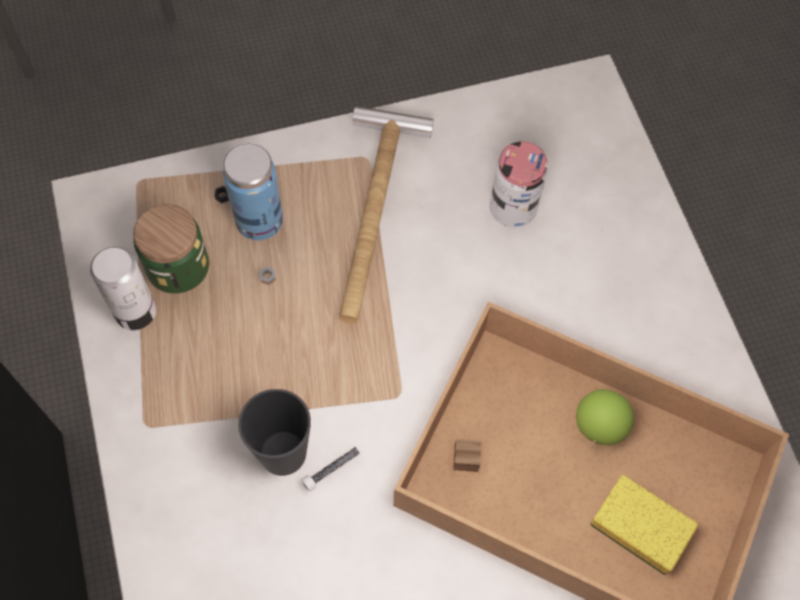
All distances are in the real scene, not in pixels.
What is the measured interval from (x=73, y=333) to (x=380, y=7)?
3.778 feet

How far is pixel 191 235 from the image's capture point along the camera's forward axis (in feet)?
4.224

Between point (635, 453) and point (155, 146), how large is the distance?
64.92 inches

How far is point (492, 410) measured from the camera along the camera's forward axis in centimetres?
129.9

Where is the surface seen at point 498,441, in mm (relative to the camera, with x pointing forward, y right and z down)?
(1282, 120, 172)

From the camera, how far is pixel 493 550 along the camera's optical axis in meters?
1.208

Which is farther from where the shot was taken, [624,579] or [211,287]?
[211,287]

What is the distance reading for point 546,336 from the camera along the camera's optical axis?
1.279 meters

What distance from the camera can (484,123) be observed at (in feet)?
4.872

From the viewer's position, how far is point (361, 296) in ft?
4.407

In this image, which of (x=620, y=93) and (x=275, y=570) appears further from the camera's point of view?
(x=620, y=93)

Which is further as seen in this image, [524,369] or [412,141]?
[412,141]

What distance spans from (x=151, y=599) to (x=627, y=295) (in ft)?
2.285

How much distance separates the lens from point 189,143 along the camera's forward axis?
2.562 meters

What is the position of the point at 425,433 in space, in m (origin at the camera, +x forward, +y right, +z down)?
(1.209, 0.029, 0.153)

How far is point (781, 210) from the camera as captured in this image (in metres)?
2.508

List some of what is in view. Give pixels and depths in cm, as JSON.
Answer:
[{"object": "jar", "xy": [171, 248], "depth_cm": 127.9}, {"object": "can", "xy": [123, 288], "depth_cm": 123.2}]

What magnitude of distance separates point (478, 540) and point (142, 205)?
0.631 m
